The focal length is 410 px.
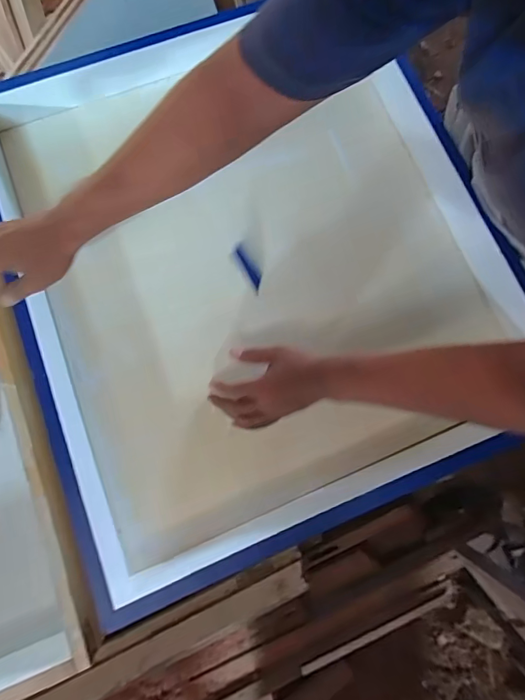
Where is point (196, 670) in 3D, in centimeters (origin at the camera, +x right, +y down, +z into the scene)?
(-18.5, 82.8, 126.9)

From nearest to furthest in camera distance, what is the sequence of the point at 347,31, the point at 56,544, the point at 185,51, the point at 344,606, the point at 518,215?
the point at 347,31 < the point at 518,215 < the point at 56,544 < the point at 185,51 < the point at 344,606

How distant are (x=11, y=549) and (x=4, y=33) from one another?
1.39 meters

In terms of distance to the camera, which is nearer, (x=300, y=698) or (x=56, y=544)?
(x=56, y=544)

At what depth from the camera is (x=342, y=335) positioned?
2.140 ft

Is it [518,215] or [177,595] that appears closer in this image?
[518,215]

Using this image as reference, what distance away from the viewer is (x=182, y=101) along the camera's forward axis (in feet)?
1.14

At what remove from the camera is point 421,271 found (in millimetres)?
713

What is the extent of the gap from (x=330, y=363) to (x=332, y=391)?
0.04 metres

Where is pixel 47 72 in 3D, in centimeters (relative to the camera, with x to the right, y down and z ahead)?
(-33.7, -43.5, 55.0)

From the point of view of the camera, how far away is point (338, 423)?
665 millimetres

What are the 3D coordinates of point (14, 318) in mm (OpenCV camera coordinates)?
(-341, -47, 541)

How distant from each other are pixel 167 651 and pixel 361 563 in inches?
23.40

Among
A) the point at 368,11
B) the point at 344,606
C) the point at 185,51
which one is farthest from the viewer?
the point at 344,606

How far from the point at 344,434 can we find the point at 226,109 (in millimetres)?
492

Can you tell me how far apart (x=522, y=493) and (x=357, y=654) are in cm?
70.4

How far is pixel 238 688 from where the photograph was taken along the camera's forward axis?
1287 mm

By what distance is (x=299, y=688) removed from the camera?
1.34 meters

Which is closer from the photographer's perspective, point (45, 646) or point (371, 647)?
point (45, 646)

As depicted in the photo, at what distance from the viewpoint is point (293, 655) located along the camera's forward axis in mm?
1323

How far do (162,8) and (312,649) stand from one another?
1.80 m

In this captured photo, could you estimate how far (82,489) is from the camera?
588 millimetres

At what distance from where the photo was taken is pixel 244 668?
50.86 inches
